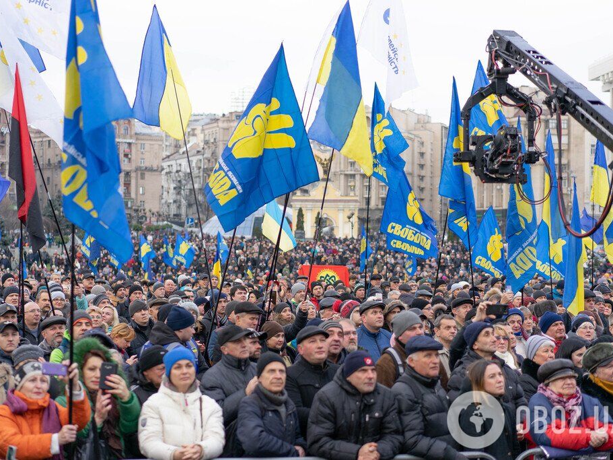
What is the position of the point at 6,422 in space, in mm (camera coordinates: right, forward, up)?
(-1840, 5665, -1180)

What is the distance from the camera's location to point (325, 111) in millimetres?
10690

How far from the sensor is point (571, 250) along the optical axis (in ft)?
39.8

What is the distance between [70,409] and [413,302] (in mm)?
6263

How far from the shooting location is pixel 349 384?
6226mm

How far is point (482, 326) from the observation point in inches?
282

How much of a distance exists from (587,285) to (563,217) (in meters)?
20.2

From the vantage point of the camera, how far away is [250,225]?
6584 cm

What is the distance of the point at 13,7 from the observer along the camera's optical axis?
456 inches

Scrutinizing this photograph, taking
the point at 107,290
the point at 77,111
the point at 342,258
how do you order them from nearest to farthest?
the point at 77,111
the point at 107,290
the point at 342,258

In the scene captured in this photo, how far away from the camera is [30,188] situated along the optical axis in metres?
9.44

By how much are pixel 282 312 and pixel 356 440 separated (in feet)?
16.8

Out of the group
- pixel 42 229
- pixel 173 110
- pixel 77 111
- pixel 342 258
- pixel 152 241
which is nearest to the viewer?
pixel 77 111

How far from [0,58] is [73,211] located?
6531 millimetres

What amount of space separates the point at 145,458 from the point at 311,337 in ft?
5.50

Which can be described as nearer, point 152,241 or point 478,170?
point 478,170

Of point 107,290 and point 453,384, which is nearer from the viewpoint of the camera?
point 453,384

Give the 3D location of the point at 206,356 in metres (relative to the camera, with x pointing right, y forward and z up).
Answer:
(-1.00, 9.21, -1.26)

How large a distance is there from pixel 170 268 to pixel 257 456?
30.3 metres

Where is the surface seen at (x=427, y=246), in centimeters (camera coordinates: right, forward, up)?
(188, 1438, -26)

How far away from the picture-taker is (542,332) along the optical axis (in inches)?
371

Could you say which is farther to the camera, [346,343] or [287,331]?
[287,331]
